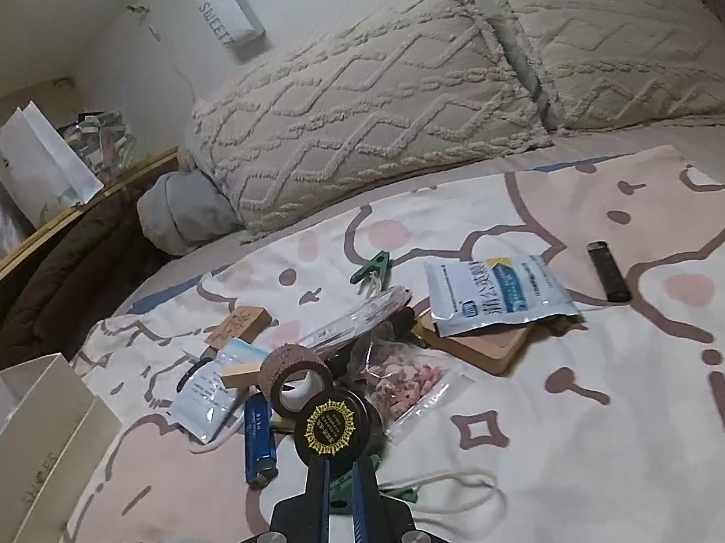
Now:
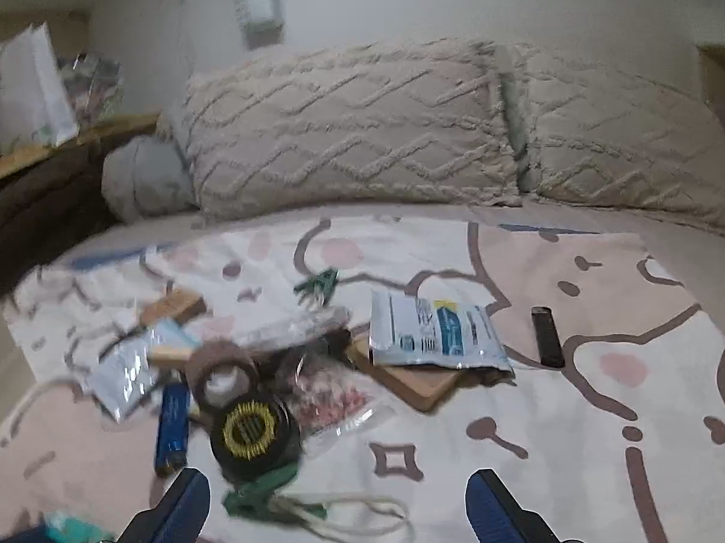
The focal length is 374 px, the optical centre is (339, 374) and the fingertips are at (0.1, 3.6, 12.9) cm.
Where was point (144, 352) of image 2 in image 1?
[218, 373]
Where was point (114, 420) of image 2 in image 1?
[201, 443]
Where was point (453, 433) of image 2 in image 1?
[532, 391]
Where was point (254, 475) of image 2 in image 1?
[341, 470]
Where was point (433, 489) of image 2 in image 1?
[519, 452]
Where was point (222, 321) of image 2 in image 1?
[287, 328]
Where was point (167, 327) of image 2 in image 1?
[236, 345]
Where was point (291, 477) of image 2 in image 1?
[379, 466]
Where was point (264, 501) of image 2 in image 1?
[354, 494]
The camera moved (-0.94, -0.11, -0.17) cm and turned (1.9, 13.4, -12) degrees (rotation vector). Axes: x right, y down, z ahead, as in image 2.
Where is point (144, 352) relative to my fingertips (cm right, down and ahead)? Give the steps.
Same point in image 1: (218, 373)
Lens distortion: too large to triangulate
Estimated depth ≈ 28.2 cm
Right of the camera ≈ -16.4 cm
Down from the camera ≈ -1.8 cm
From the fingertips = (right, down, depth) − fingertips = (-16.4, -1.8, 28.2) − (0.1, 3.6, 12.9) = (-16.5, -5.4, 15.3) cm
Between the fingers? no
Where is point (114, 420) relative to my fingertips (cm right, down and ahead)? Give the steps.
Same point in image 1: (201, 443)
Lens distortion: too large to triangulate
Estimated depth ≈ 24.9 cm
Right of the camera ≈ -17.4 cm
Down from the camera ≈ 3.6 cm
From the fingertips = (right, down, depth) − fingertips = (-17.4, 3.6, 24.9) − (0.1, 3.6, 12.9) = (-17.5, 0.0, 12.0) cm
Between the fingers? no
